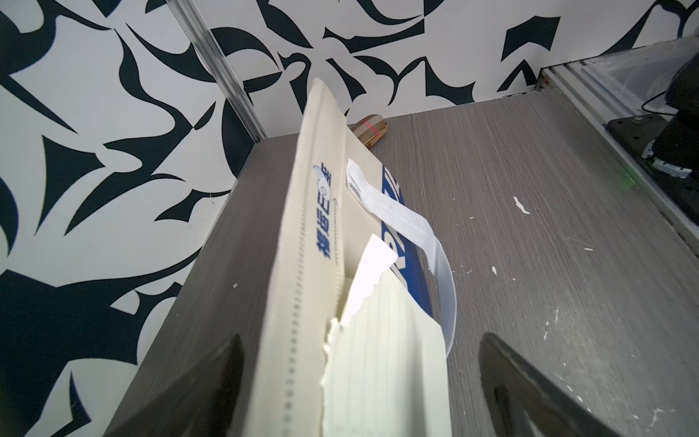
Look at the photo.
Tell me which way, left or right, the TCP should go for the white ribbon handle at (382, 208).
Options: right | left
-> right
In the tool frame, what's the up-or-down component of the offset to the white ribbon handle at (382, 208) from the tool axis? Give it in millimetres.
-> Up by 16 mm.
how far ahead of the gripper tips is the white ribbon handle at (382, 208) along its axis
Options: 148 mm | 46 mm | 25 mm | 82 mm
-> 82 mm
